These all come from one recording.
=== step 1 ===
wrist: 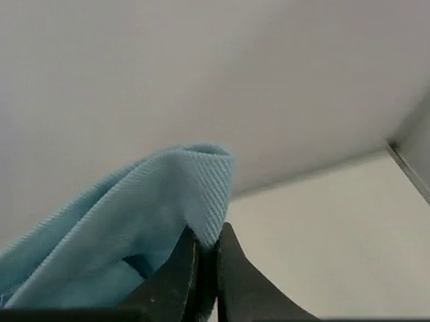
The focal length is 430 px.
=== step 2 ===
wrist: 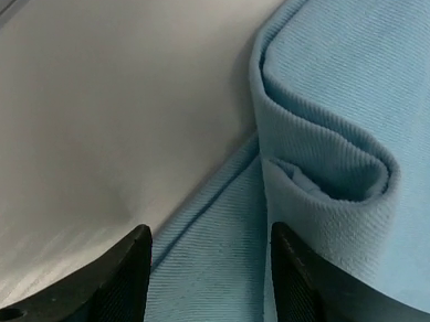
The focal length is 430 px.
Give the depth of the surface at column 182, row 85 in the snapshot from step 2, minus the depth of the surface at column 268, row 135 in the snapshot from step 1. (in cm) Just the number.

-46.6

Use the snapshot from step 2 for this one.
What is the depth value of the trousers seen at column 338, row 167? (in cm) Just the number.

15.4

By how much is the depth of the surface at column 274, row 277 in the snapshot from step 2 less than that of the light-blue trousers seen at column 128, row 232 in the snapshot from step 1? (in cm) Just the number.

2.2

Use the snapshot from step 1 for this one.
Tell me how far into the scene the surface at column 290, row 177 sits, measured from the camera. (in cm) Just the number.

74.7

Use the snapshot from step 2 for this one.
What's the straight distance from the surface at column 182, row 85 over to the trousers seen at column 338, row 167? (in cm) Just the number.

6.2

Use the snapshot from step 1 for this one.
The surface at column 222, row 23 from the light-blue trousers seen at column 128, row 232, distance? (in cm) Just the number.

31.5

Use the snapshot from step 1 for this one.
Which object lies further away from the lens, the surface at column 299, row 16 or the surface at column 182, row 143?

surface at column 182, row 143

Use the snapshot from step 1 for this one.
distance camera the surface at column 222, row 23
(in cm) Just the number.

42.7

